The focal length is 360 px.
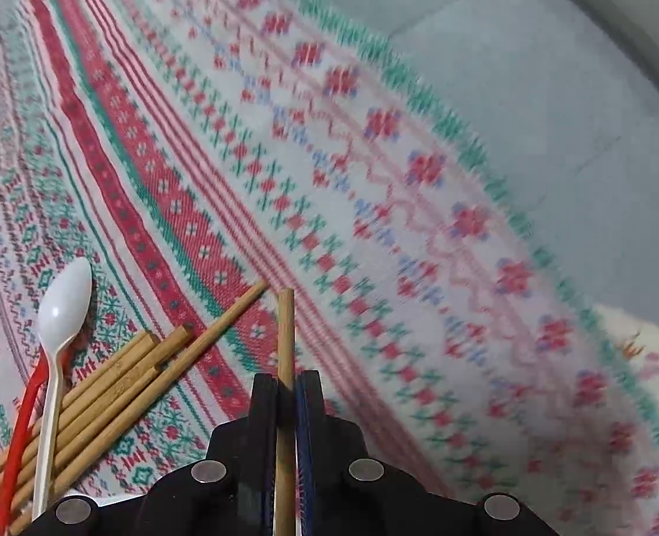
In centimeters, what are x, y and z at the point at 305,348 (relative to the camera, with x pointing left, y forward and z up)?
(0.7, 11.2, -2.3)

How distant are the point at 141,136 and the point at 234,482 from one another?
12.6cm

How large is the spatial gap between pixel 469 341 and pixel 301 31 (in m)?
0.115

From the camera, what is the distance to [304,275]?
0.114m

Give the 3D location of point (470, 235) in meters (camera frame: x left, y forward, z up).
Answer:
(-0.039, 0.104, 0.009)

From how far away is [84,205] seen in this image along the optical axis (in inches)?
5.46

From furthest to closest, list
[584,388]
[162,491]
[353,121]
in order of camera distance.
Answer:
[353,121]
[584,388]
[162,491]

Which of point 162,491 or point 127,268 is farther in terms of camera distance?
point 127,268

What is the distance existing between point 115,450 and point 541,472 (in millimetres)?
146

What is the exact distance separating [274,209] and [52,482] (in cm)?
15.8

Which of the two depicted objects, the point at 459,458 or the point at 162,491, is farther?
the point at 459,458

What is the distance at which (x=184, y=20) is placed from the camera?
0.136m

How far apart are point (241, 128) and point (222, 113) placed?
1.1cm

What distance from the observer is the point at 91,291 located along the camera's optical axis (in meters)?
0.133

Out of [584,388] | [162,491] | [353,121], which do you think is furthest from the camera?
[353,121]

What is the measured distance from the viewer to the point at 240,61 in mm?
127

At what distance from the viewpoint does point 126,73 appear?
141mm

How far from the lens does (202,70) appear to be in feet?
0.428

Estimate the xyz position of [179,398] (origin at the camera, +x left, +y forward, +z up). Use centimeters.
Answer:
(4.9, 12.0, -4.4)

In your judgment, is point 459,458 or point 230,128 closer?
point 459,458

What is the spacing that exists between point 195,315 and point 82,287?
0.181 ft

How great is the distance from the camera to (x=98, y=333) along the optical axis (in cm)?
13.1

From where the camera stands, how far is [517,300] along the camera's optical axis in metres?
0.099
